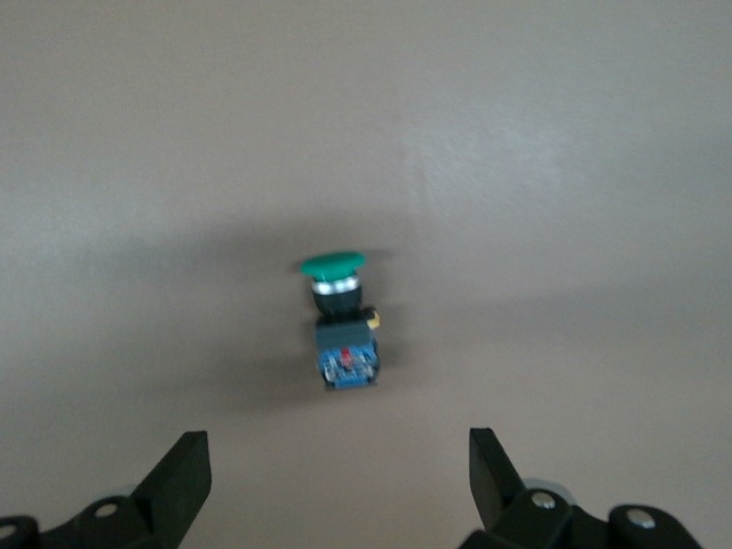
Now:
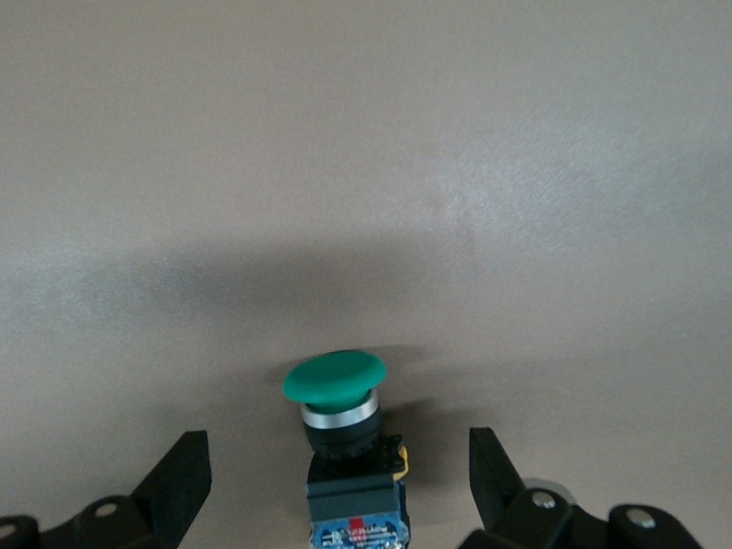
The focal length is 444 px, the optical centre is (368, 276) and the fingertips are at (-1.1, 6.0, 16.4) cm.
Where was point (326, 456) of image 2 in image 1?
[327, 312]
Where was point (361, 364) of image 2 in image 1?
[349, 257]
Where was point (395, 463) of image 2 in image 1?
[370, 316]
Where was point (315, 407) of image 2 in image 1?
[320, 280]
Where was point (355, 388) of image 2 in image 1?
[345, 267]
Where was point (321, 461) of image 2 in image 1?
[324, 315]
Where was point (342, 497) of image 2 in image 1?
[336, 334]
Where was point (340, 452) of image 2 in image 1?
[336, 309]
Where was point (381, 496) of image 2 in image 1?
[360, 334]
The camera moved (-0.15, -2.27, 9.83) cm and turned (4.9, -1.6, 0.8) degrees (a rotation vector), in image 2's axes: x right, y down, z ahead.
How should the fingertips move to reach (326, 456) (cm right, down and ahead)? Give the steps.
Same point in image 1: (327, 312)
Lens distortion: small
Corrected for the turn = (327, 312) rotated by (-4.9, 1.6, -0.8) degrees = (340, 351)
Parallax in y = 351 − 456 = -105 px
Pixels from centre = 351 − 276 = 75 px
Depth = (focal length × move down − pixels from centre × move ahead) / parallax = (444 × (-2.27) − 75 × 9.83) / (-105) = (-1007.88 − 737.25) / (-105) = -1745.13 / (-105) = 16.6 cm
Right of the camera = (x − centre x) × depth / focal length = (326 − 368) × 16.6 / 444 = -1.6 cm
Down from the camera = (y − centre y) × depth / focal length = (456 − 276) × 16.6 / 444 = 6.7 cm
Offset = (right, down, depth) − fingertips = (-1.6, 6.7, 16.6) − (-1.1, 6.0, 16.4) = (-0.5, 0.7, 0.2) cm
Would closing now pinch that exact spot? yes
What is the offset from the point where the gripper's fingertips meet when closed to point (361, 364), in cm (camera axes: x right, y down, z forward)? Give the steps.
Same point in image 1: (349, 257)
Lens distortion: small
Corrected for the turn = (349, 257) rotated by (-4.9, 1.6, -0.8) degrees = (361, 295)
Parallax in y = 295 − 364 = -69 px
Pixels from centre = 295 − 276 = 19 px
Depth = (focal length × move down − pixels from centre × move ahead) / parallax = (444 × (-2.27) − 19 × 9.83) / (-69) = (-1007.88 − 186.77) / (-69) = -1194.65 / (-69) = 17.3 cm
Right of the camera = (x − centre x) × depth / focal length = (361 − 368) × 17.3 / 444 = -0.3 cm
Down from the camera = (y − centre y) × depth / focal length = (364 − 276) × 17.3 / 444 = 3.4 cm
Offset = (right, down, depth) − fingertips = (-0.3, 3.4, 17.3) − (-1.1, 6.0, 16.4) = (0.8, -2.6, 0.9) cm
Would closing now pinch that exact spot? no
